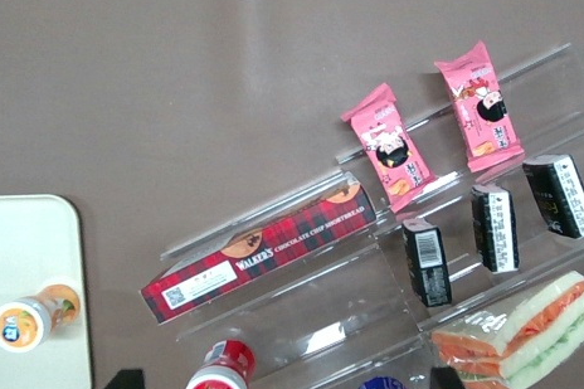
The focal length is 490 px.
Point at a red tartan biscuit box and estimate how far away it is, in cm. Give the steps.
Position in the image: (335, 214)
Edges: (147, 303), (368, 199)
Size in the image = √((368 - 147)² + (303 - 199)²) = 244 px
Actual size ≈ 23.7 cm
Depth = focal length × actual size / size in the image = 490 × 23.7 / 244 = 47.6 cm
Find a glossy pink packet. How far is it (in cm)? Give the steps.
Position in the image: (491, 141)
Edges: (459, 58), (497, 163)
Size in the image = √((497 - 459)² + (163 - 58)²) = 112 px
Actual size ≈ 11.4 cm
Depth = focal length × actual size / size in the image = 490 × 11.4 / 112 = 49.9 cm
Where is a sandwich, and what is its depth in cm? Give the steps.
Position in the image: (506, 346)
Edges: (507, 299), (541, 377)
Size in the image = √((541 - 507)² + (377 - 299)²) = 85 px
Actual size ≈ 6.2 cm
Depth = focal length × actual size / size in the image = 490 × 6.2 / 85 = 35.7 cm
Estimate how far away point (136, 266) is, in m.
0.58
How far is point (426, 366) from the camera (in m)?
0.42
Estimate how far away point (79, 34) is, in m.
0.55
